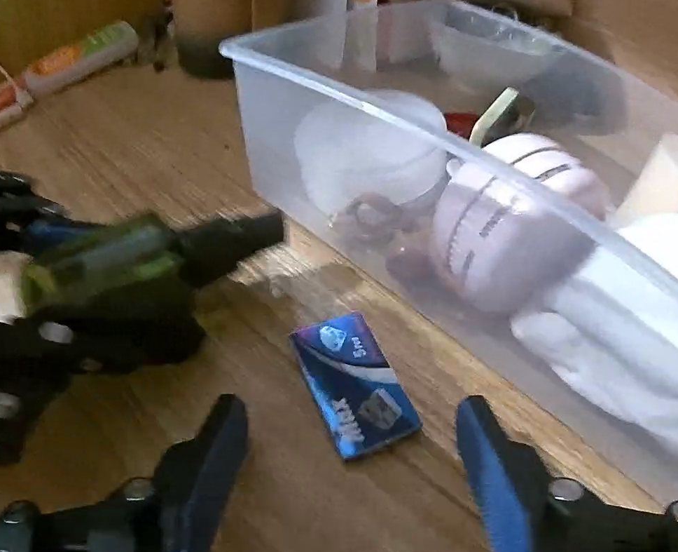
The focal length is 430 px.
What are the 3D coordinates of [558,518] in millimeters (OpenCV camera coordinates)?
(40, 44, 63)

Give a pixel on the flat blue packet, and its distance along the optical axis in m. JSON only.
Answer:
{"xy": [354, 385], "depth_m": 0.132}

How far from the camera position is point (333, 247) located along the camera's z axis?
17.8cm

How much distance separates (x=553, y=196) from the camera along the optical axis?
0.293 feet

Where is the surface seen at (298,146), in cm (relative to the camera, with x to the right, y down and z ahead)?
(-1.5, -4.7, 15.3)

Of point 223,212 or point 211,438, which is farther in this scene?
point 223,212

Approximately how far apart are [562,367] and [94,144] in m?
0.27

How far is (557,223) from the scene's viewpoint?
9.1 centimetres

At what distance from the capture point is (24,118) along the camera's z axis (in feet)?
0.88

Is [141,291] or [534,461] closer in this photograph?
[534,461]

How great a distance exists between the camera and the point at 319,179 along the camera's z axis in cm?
15.5

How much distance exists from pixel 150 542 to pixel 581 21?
38.4 centimetres

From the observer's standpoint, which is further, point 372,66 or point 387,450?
point 372,66

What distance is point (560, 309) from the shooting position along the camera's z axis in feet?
0.34

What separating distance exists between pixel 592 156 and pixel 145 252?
0.23 metres

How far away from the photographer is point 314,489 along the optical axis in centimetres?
11.6

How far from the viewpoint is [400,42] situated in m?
0.21

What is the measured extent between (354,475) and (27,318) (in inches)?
4.04
